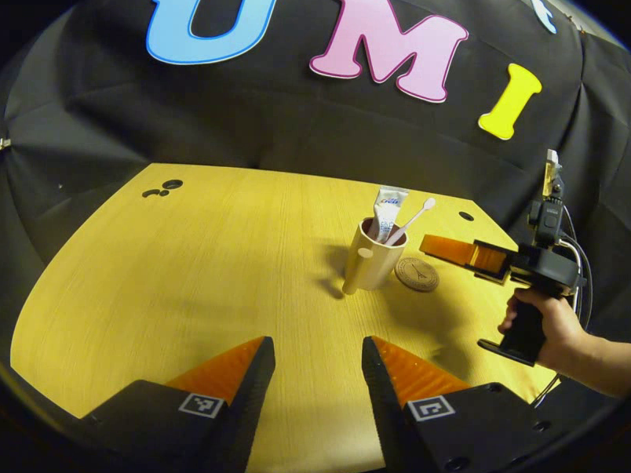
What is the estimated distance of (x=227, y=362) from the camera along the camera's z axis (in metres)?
0.11

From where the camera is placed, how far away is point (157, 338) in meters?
0.24

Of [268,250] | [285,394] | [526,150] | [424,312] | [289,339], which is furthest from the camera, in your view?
[526,150]

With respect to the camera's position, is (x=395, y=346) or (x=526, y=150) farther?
(x=526, y=150)

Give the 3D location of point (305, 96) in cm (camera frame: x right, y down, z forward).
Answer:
(-2.4, -36.2, 49.4)

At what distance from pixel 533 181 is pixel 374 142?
67.6 centimetres

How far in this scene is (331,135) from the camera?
0.58m

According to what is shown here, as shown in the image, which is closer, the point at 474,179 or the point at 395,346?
the point at 395,346

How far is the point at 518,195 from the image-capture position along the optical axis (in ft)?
2.36

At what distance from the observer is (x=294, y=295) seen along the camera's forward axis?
1.143 ft

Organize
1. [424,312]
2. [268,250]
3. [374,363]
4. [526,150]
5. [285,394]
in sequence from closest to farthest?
[374,363], [285,394], [424,312], [268,250], [526,150]

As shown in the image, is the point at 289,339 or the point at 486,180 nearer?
the point at 289,339

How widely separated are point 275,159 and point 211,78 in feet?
0.98

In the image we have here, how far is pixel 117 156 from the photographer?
50.9cm

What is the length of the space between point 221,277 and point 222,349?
12.6 cm

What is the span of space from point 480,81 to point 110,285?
0.93 metres

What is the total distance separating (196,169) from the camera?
0.60m

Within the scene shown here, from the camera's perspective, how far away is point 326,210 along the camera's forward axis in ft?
1.79

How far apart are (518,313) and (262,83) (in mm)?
651

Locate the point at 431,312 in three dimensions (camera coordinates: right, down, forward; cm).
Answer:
(18.6, 14.1, 35.8)

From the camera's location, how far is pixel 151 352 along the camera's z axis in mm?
227

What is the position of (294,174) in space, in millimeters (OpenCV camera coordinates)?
(-58, -194, 673)

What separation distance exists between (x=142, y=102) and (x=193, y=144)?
204 millimetres
